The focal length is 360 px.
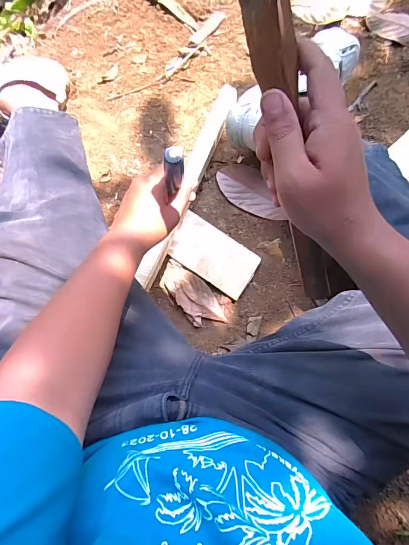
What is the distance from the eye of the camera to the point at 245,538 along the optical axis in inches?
8.73

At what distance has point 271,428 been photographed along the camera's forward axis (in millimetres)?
409

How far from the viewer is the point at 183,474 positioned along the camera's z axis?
267 mm

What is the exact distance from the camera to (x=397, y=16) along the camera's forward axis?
729mm

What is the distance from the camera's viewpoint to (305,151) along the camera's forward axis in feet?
0.83

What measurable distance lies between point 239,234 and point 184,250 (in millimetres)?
108

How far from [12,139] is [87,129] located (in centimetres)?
15.1

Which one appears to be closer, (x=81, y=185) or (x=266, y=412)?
(x=266, y=412)

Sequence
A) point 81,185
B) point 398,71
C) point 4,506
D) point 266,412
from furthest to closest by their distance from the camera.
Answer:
point 398,71 → point 81,185 → point 266,412 → point 4,506

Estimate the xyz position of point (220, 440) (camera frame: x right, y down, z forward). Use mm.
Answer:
(14, 151, 325)

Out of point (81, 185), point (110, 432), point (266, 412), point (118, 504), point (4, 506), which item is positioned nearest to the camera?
point (4, 506)

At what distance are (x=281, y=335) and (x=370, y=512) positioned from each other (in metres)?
0.31

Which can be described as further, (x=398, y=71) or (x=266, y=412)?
(x=398, y=71)

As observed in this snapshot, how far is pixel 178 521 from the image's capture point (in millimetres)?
254

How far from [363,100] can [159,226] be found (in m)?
0.53

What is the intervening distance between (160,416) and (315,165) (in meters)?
0.27

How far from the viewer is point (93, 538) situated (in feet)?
0.78

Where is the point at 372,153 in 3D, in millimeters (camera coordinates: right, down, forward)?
(268, -190, 577)

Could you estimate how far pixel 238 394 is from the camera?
0.43m

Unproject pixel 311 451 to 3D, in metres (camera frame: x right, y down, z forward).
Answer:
(0.117, 0.196, 0.395)

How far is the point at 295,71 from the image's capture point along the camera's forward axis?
252 millimetres

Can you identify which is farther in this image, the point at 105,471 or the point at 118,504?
the point at 105,471
